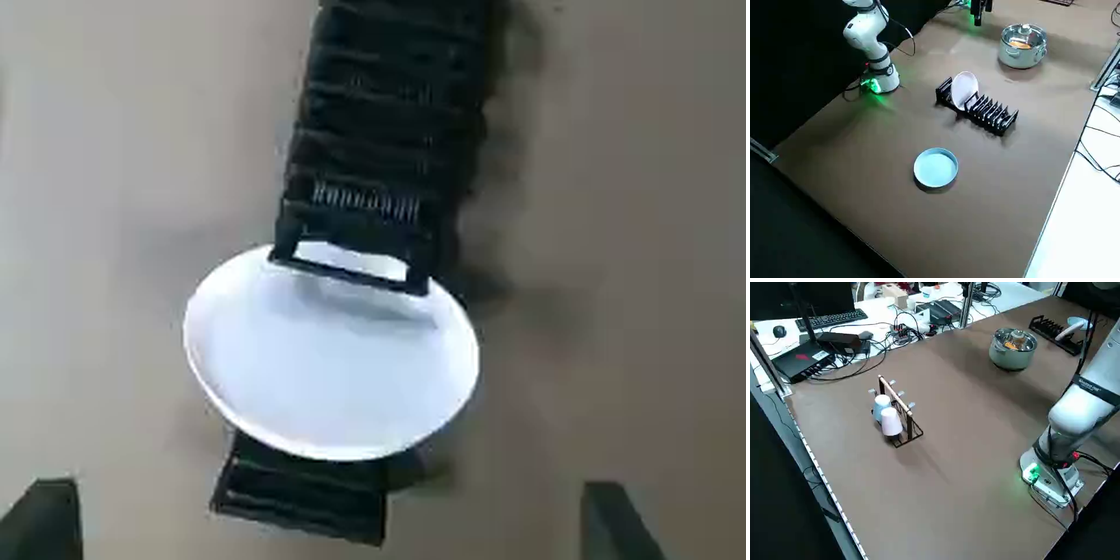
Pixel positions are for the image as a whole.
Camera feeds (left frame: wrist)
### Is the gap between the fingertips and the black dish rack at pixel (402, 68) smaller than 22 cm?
nope

